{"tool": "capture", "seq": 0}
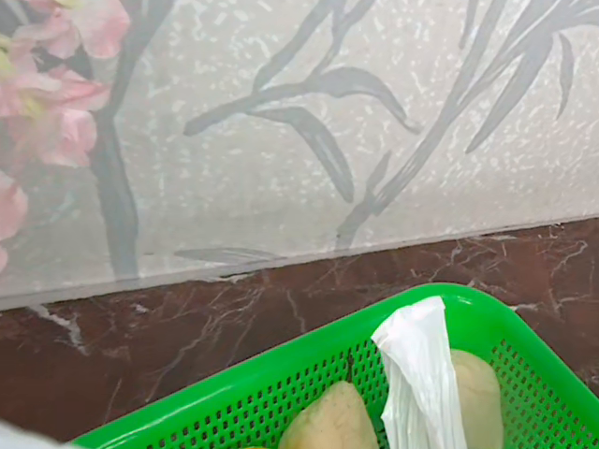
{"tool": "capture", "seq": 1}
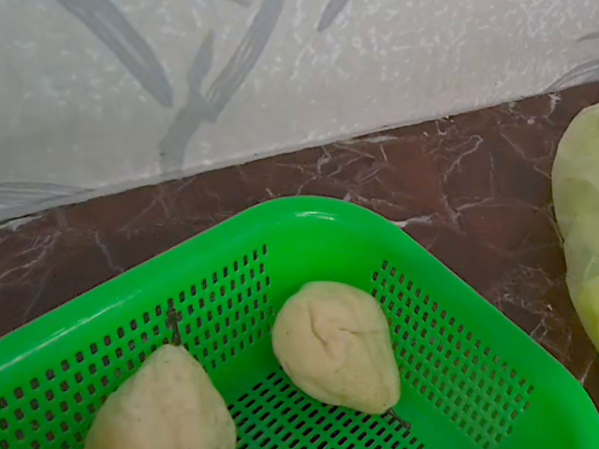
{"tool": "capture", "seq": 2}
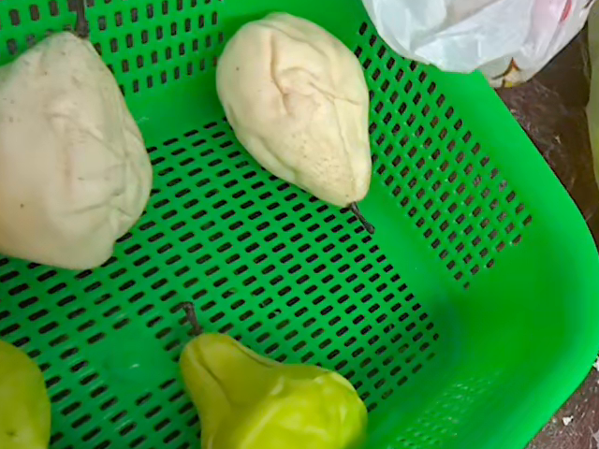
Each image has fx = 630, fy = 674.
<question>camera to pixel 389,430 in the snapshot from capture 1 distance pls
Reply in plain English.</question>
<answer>The camera is 421 mm from pixel 389,430 in the snapshot from capture 1.</answer>
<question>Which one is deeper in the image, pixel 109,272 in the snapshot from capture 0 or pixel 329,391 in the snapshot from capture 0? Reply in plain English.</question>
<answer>Pixel 109,272 in the snapshot from capture 0, it's more distant.</answer>
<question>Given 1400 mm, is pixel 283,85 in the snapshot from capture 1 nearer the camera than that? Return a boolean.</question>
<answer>True</answer>
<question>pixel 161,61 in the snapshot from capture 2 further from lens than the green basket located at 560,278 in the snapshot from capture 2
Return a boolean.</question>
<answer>True</answer>
